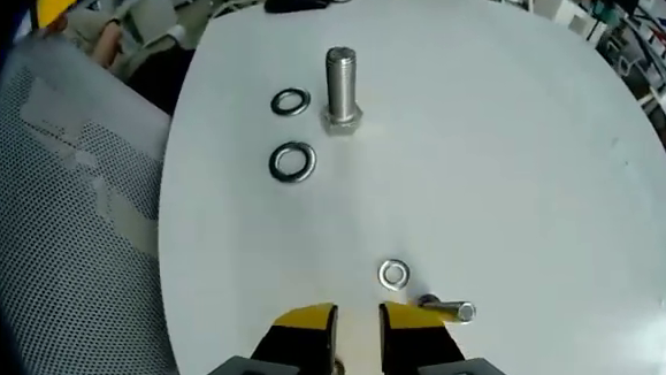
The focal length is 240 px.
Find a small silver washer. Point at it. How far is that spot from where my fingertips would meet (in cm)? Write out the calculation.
Where the fingertips would meet: at (370, 295), depth: about 12.8 cm
Small silver washer: at (389, 265), depth: about 14.6 cm
Forward = object depth - fingertip depth = 14.6 - 12.8 = 1.8 cm
Right of the fingertips: about 1.3 cm
Down from the fingertips: about -1.3 cm
Total distance = sqrt(forward^2 + right^2 + down^2) = sqrt(1.8^2 + 1.3^2 + (-1.3)^2) = 2.6 cm
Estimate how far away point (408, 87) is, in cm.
21.1
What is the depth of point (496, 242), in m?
0.151
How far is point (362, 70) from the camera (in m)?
0.221
